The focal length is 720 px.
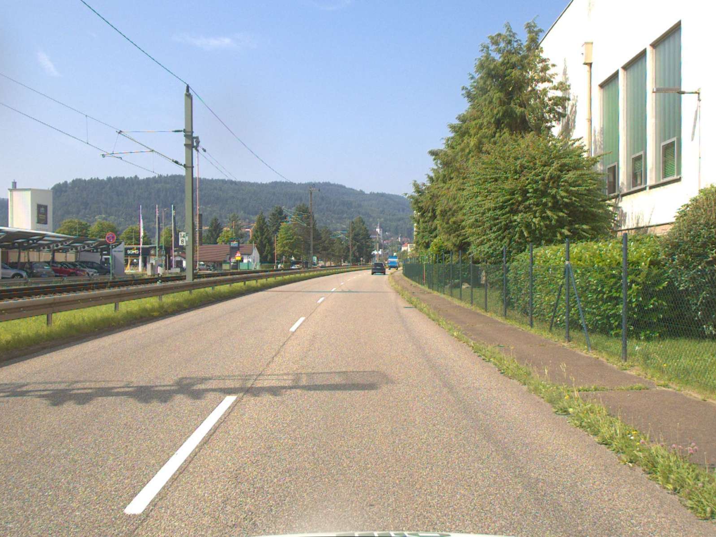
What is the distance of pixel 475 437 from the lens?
6477 mm

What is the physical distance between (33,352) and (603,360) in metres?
8.92

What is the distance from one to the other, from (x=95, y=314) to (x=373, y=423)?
11.9 m

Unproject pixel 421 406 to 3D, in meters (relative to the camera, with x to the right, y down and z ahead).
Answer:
(0.69, 1.44, 7.88)

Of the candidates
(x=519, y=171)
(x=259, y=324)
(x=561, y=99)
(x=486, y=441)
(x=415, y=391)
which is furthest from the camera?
(x=561, y=99)

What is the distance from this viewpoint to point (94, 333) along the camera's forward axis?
47.1 feet

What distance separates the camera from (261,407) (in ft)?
25.2

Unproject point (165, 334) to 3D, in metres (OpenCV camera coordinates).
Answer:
(-3.96, 1.30, 14.84)

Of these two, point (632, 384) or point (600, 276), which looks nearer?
point (632, 384)

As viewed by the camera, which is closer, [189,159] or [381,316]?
[381,316]

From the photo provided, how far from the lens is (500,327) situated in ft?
53.4

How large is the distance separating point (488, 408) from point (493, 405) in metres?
0.24

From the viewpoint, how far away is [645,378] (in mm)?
9114

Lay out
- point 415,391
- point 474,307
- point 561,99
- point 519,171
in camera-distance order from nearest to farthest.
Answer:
point 415,391 < point 519,171 < point 474,307 < point 561,99

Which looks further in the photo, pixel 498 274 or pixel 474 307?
pixel 474 307

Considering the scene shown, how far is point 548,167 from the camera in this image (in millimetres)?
19755

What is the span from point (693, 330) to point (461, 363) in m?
4.98

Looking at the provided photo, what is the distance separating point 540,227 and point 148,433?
1513cm

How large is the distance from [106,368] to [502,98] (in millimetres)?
17591

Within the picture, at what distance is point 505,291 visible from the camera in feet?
61.8

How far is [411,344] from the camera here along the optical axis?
13.7 m

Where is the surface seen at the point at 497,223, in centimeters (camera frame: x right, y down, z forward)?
(394, -122, 2042)

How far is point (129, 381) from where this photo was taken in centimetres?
919
